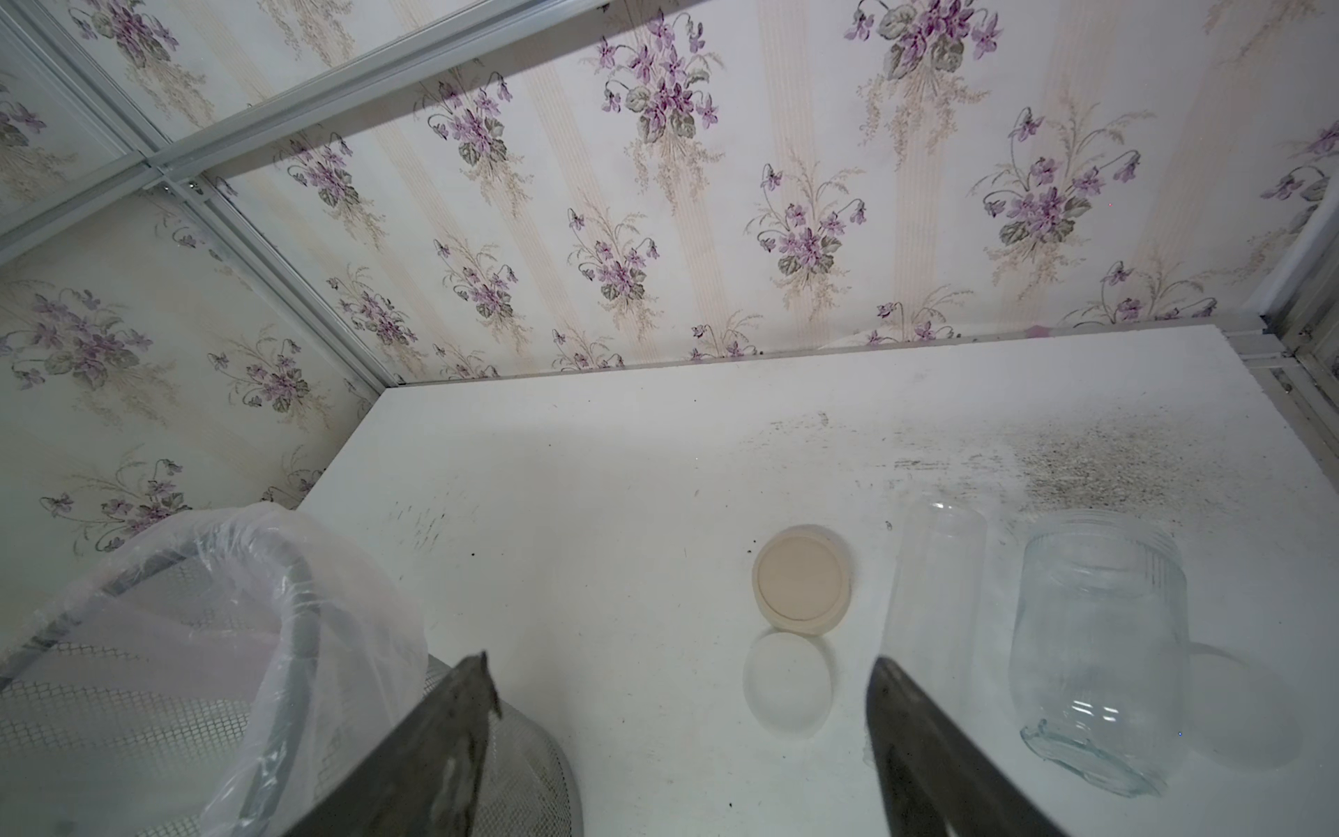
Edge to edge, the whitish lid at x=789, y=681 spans 6.8 cm.
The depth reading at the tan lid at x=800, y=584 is 39.9 cm.
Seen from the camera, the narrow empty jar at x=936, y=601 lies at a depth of 36.8 cm.
